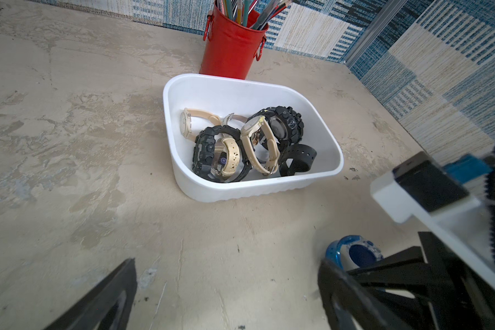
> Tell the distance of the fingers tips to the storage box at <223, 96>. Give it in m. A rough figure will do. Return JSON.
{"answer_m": 0.24}
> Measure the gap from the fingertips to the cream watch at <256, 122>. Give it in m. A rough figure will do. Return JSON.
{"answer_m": 0.17}
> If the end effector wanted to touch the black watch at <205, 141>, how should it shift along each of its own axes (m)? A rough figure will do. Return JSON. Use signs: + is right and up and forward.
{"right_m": -0.03, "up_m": 0.01, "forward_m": 0.14}
